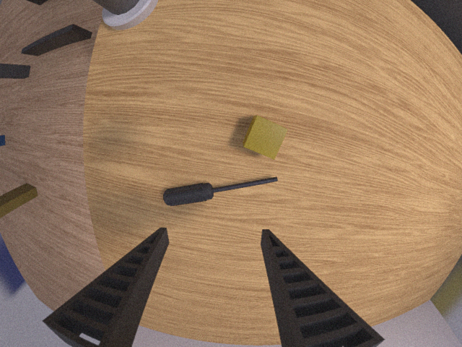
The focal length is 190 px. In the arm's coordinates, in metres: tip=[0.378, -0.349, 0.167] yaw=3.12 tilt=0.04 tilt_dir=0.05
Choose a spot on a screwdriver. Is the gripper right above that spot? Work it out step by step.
Screwdriver: pixel (203, 191)
Spot straight below the gripper: (224, 181)
Offset right in the image ≈ -0.024 m
Offset up in the image ≈ -0.007 m
Image right, in the arm's axes = (cos(yaw), sin(yaw)) = (cos(3.12), sin(3.12)) = (-1.000, 0.022)
Image up, in the arm's axes = (-sin(yaw), cos(yaw)) = (-0.022, -1.000)
Move = offset right · image right + offset up · image up = -0.024 · (-1.000, 0.022) + (-0.007) · (-0.022, -1.000) = (0.024, 0.006) m
Target = tip + move = (0.378, -0.349) + (0.024, 0.006) = (0.402, -0.343) m
Distance to move = √(0.024² + 0.006²) = 0.025 m
Lined up (within 0.02 m)? 0.025 ≥ 0.02, so no
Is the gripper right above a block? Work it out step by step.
Block: pixel (264, 136)
Spot straight below the gripper: (224, 181)
Offset right in the image ≈ 0.045 m
Offset up in the image ≈ 0.063 m
Image right, in the arm's axes = (cos(yaw), sin(yaw)) = (cos(3.12), sin(3.12)) = (-1.000, 0.022)
Image up, in the arm's axes = (-sin(yaw), cos(yaw)) = (-0.022, -1.000)
Move = offset right · image right + offset up · image up = 0.045 · (-1.000, 0.022) + 0.063 · (-0.022, -1.000) = (-0.046, -0.062) m
Target = tip + move = (0.378, -0.349) + (-0.046, -0.062) = (0.332, -0.411) m
Distance to move = √((-0.046)² + (-0.062)²) = 0.077 m
Lined up (within 0.02 m)? 0.077 ≥ 0.02, so no
